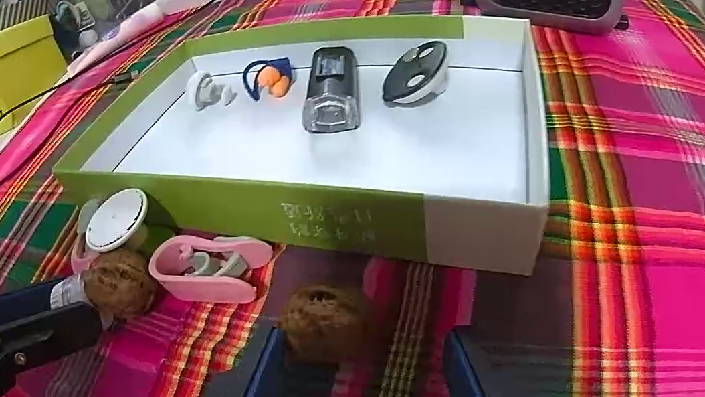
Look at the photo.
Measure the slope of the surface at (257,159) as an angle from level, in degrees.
2 degrees
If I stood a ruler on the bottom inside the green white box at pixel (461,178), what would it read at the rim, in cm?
4 cm
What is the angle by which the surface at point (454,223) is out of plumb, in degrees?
0 degrees
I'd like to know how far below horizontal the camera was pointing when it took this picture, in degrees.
45 degrees
